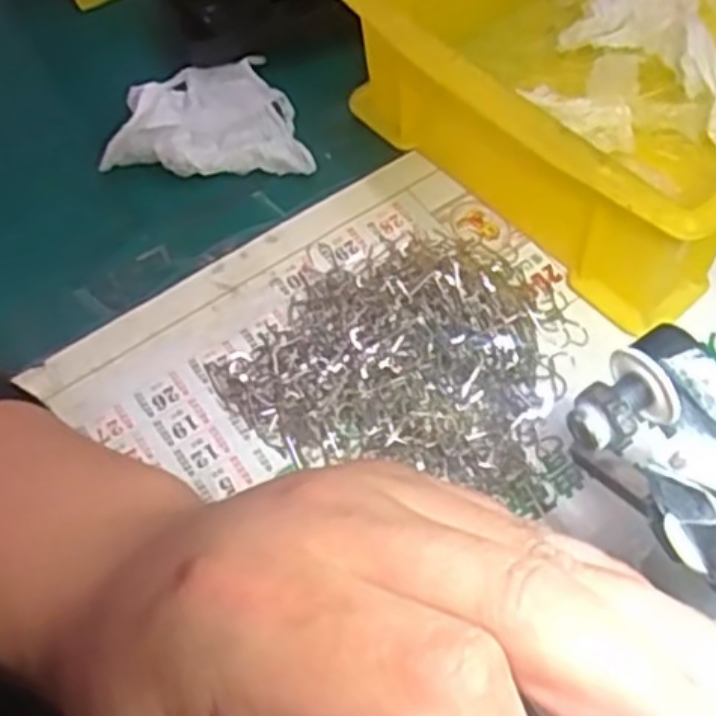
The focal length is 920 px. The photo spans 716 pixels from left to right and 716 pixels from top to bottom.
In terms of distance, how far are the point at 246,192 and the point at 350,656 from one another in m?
0.278

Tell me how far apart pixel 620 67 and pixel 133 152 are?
211 mm

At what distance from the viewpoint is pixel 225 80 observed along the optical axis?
41.2 cm

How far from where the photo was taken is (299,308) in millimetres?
359

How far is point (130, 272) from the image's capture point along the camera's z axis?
37.4 centimetres

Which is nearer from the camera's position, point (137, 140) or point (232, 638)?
point (232, 638)

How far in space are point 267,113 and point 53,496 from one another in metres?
0.219

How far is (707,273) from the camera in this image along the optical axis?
351 mm

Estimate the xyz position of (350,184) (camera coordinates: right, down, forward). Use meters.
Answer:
(-0.003, -0.074, 0.390)

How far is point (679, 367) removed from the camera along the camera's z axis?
19.0cm

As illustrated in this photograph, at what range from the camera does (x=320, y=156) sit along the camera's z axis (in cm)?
39.8

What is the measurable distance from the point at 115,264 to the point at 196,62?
0.103 m

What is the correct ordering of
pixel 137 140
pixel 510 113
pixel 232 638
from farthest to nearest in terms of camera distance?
pixel 137 140 > pixel 510 113 > pixel 232 638

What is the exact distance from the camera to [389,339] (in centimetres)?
34.0

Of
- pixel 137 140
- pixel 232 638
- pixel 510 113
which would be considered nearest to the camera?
pixel 232 638

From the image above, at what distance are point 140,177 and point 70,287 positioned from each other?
0.061m

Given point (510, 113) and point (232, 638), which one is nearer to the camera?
point (232, 638)

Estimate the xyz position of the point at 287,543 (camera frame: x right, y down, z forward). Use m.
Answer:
(-0.012, 0.032, 0.160)

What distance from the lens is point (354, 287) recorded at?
0.356m

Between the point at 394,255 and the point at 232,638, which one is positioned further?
the point at 394,255

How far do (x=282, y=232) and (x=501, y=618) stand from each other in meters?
0.254

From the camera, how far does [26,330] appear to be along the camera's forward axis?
36.1cm

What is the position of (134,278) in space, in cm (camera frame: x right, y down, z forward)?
(-8.9, -3.2, 37.2)
